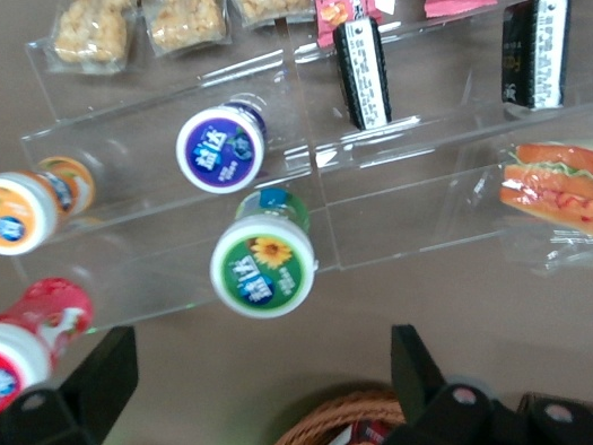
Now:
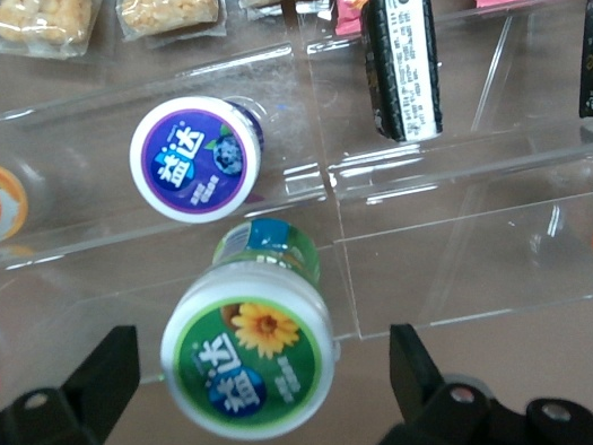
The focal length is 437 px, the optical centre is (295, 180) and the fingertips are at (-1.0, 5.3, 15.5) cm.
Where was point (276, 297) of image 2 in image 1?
[277, 233]
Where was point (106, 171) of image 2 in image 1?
[150, 159]
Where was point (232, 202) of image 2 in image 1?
[246, 178]
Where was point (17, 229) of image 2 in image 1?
[87, 205]
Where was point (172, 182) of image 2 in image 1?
[205, 166]
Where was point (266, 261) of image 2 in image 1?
[271, 214]
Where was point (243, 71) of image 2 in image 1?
[248, 79]
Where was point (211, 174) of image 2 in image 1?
[232, 160]
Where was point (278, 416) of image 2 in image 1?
[282, 302]
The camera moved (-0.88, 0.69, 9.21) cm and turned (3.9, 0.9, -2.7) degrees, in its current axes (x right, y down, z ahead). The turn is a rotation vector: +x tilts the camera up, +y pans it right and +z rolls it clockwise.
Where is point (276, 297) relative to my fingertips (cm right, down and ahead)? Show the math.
Same point in image 1: (277, 233)
Lens distortion: small
Without the rotation = (277, 233) rotated by (-3.9, -0.9, 2.7) degrees = (267, 262)
Parallax in y = 262 - 297 = -35 px
Pixels from centre = 262 - 180 = 82 px
Depth = (focal length * move down - pixels from centre * move ahead) / parallax = (437 * 0.69 - 82 * 9.21) / (-35) = (301.53 - 755.22) / (-35) = -453.69 / (-35) = 13.0 cm
Right of the camera = (x - centre x) * depth / focal length = (276 - 295) * 13.0 / 437 = -0.6 cm
Down from the camera = (y - centre y) * depth / focal length = (297 - 180) * 13.0 / 437 = 3.5 cm
From the fingertips = (right, down, depth) - fingertips = (-0.6, 3.5, 13.0) - (-1.0, 5.3, 15.5) = (0.4, -1.8, -2.5) cm
Between the fingers? no
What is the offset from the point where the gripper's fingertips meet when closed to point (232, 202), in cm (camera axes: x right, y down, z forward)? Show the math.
Same point in image 1: (246, 178)
Lens distortion: small
Without the rotation = (246, 178) rotated by (-3.9, -0.9, 2.7) degrees = (238, 205)
Parallax in x = 238 - 232 = 6 px, too small to triangulate
Depth ~ 18.8 cm
Right of the camera = (x - centre x) * depth / focal length = (232 - 295) * 18.8 / 437 = -2.7 cm
Down from the camera = (y - centre y) * depth / focal length = (202 - 180) * 18.8 / 437 = 0.9 cm
From the fingertips = (right, down, depth) - fingertips = (-2.7, 0.9, 18.8) - (-1.0, 5.3, 15.5) = (-1.7, -4.4, 3.3) cm
Between the fingers? no
